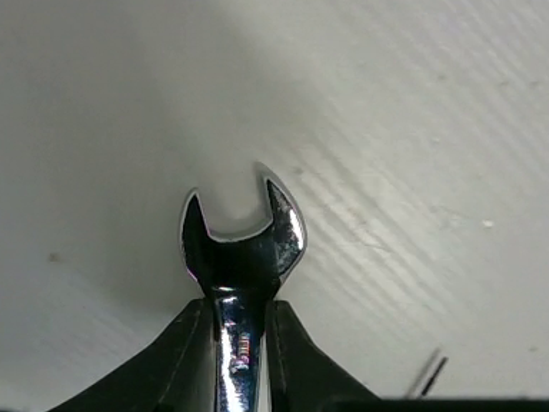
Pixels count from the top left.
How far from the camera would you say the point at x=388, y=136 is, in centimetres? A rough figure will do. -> 14
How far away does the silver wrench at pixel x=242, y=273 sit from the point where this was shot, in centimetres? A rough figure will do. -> 14
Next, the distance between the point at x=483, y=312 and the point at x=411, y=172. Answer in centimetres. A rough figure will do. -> 5
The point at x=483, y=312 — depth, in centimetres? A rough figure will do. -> 16
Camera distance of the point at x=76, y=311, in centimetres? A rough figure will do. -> 14
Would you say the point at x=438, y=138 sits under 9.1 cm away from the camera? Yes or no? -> No
